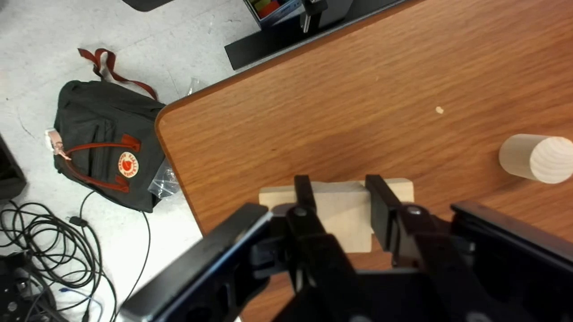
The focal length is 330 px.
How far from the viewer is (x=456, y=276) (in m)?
0.084

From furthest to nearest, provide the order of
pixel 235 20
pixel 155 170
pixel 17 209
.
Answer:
pixel 17 209 → pixel 235 20 → pixel 155 170

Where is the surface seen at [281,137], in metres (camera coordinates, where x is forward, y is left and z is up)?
(0.238, 0.004, 0.017)

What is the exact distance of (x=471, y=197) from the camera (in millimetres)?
245

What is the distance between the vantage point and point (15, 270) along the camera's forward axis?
0.981 meters

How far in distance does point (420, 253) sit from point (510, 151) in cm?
16.8

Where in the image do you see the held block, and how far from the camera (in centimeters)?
[342, 214], 16.6 centimeters

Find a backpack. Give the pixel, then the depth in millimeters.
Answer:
(107, 143), 795 millimeters

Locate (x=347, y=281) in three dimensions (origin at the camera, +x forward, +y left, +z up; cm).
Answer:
(8.3, -1.5, -3.1)

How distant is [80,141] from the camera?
0.795 m

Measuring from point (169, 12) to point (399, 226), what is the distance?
0.971 metres

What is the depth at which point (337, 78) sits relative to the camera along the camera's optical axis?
231 millimetres

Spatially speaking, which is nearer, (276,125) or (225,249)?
(225,249)

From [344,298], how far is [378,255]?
19.0cm

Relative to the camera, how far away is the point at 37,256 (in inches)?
39.65

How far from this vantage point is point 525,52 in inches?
8.98

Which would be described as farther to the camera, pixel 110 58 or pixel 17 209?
pixel 17 209

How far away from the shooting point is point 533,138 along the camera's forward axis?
0.207m

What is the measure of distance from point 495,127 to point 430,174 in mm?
56
